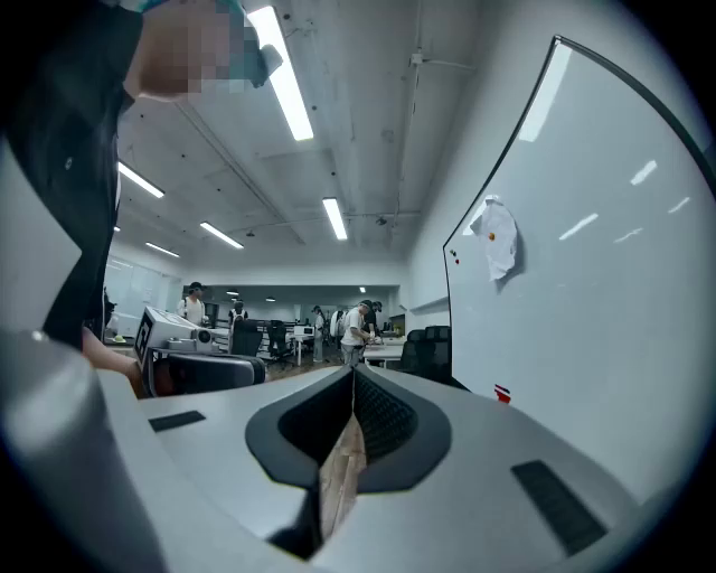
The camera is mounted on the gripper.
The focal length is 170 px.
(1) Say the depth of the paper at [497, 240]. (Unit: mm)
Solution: around 524mm
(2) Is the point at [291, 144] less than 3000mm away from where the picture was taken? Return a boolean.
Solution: true
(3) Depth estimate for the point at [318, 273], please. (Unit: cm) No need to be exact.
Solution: around 433cm
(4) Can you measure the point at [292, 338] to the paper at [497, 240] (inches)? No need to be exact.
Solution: around 178in
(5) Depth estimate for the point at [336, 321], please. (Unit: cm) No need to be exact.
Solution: around 299cm
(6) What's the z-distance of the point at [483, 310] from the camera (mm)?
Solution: around 647mm
